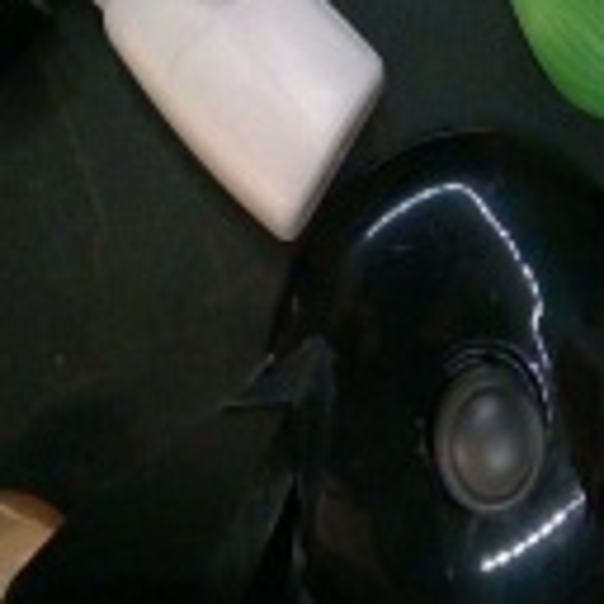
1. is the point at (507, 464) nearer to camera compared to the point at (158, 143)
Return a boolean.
True
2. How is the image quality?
Dark and blurry.
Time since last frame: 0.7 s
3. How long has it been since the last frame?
0.7 s
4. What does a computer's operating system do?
It manages the hardware and lets other programs run.
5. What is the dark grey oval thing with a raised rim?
It looks like a button or knob, though its exact purpose isn't clear.
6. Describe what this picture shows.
A glossy black rounded object with a dark oval knob-like part lies on a dark surface, with a white tapered object above it and parts of a green object and a tan object at the edges.
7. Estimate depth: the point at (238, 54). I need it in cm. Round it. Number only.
19
